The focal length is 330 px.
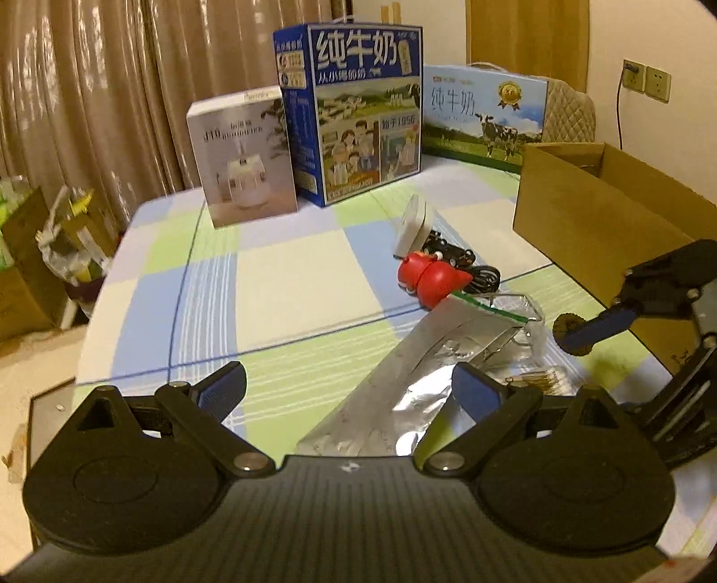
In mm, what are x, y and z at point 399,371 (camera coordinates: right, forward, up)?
(33, 218, -59)

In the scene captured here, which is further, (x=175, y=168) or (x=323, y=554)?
(x=175, y=168)

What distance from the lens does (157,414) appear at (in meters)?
0.079

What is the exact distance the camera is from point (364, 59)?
40.7 centimetres

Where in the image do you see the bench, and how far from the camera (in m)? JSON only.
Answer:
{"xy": [286, 287], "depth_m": 0.370}

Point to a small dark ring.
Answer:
[565, 324]

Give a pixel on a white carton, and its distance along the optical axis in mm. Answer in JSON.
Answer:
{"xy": [244, 157], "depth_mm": 427}

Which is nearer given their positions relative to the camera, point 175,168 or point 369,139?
point 369,139

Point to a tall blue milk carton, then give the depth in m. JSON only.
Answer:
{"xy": [363, 121], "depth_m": 0.468}

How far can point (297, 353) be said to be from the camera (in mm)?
299

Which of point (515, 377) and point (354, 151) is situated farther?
point (354, 151)

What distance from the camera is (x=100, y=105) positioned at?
0.980m

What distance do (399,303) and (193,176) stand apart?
1.344 m

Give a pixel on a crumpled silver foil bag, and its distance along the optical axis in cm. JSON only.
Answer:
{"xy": [403, 381], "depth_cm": 20.9}

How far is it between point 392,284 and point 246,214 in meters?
0.258

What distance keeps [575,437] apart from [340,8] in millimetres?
1581

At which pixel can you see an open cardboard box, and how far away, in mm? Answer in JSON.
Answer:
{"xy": [591, 215], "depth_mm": 293}

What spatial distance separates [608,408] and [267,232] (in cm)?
45.4

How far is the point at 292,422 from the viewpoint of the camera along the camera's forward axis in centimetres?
24.3

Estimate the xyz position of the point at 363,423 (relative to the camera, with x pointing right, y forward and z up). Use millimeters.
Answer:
(8, 201, -89)

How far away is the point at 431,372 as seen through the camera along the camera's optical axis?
204 mm

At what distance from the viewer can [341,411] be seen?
0.219 meters

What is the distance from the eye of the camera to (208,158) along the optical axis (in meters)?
0.414
